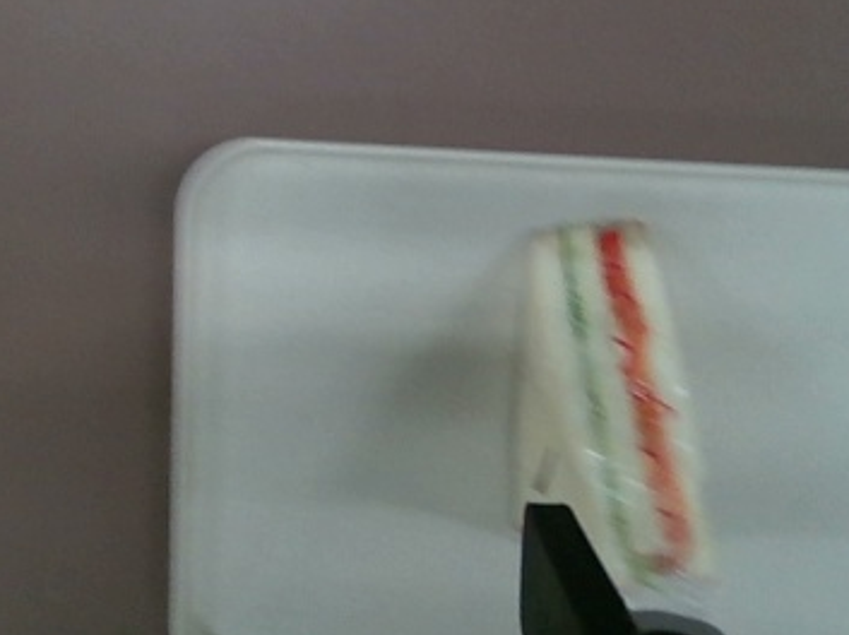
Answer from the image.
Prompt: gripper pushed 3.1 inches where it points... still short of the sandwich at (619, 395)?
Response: yes

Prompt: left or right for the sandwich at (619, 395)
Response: right

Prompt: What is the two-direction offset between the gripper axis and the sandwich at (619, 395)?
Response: right by 4.9 inches; down by 1.9 inches

